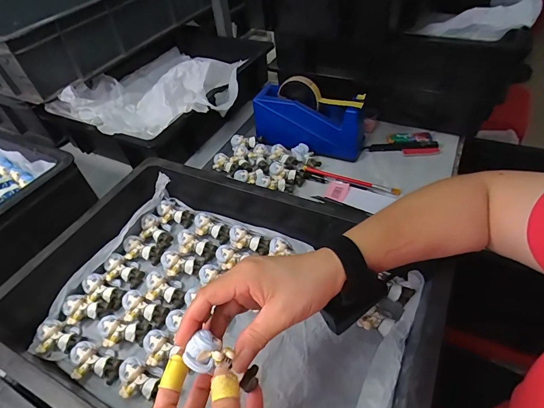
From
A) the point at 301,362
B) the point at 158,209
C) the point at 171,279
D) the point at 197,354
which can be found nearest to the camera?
the point at 197,354

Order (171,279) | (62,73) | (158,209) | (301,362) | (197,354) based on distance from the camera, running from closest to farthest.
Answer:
(197,354), (301,362), (171,279), (158,209), (62,73)

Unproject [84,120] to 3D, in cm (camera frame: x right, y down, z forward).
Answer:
(-36.1, -16.1, 63.6)

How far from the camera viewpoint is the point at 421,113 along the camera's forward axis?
56.7cm

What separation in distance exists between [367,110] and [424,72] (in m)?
0.104

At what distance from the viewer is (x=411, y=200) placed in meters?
0.324

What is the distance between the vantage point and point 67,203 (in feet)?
1.643

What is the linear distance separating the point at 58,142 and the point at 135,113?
7.19 inches

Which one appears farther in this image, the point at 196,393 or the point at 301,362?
the point at 301,362

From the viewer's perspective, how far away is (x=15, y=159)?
21.38 inches

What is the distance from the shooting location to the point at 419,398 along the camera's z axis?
0.257 metres

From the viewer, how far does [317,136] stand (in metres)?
0.566

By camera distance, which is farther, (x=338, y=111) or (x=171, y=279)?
(x=338, y=111)

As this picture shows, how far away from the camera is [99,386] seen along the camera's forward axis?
1.192 feet

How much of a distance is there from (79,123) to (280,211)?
0.443 m

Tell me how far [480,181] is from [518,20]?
0.701 ft

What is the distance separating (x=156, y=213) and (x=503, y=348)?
63.7cm

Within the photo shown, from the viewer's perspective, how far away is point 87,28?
609 millimetres

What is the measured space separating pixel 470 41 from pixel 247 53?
0.460 metres

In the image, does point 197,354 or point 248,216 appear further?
point 248,216

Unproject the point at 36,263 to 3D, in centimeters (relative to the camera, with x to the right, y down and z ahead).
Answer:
(-28.5, 7.1, 39.9)

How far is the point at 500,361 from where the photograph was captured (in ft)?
1.955

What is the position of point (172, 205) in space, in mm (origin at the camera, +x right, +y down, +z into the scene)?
(-160, 2, 529)
